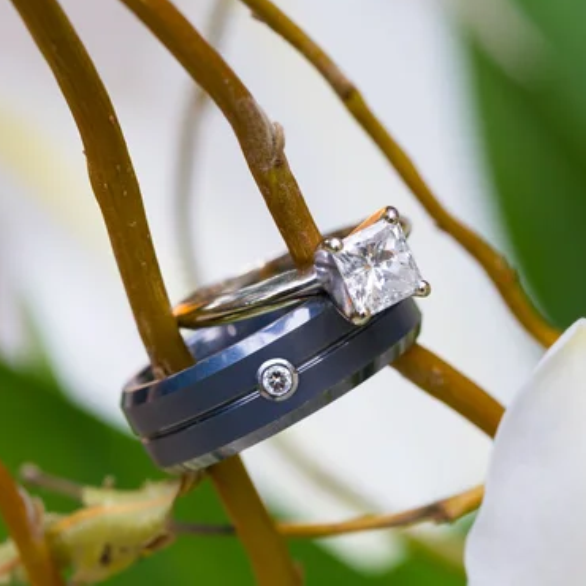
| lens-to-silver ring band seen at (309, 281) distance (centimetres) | 11.1 |
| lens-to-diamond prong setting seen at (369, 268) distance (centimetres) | 11.2 |
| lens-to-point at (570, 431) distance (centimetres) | 9.9 |
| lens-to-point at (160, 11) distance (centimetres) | 9.6 |
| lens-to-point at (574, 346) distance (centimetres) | 9.8 |
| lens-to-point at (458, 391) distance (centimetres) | 11.1 |
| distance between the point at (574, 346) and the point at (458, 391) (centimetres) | 1.5 |
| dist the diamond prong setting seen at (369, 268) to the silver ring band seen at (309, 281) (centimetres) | 0.5 |
